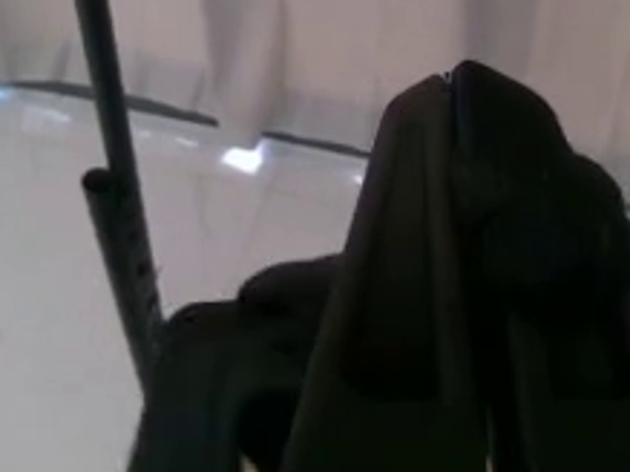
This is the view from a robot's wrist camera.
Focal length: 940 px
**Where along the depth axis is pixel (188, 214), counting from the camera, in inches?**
Pixel (188, 214) sits about 65.4 in away.

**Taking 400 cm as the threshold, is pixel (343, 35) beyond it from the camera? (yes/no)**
No

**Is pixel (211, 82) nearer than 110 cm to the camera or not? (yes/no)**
No

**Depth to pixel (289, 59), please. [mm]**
The depth is 1642 mm.

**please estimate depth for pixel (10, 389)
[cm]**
Looks like 144.1 cm.

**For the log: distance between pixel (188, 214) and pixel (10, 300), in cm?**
Looks like 32.4 cm.

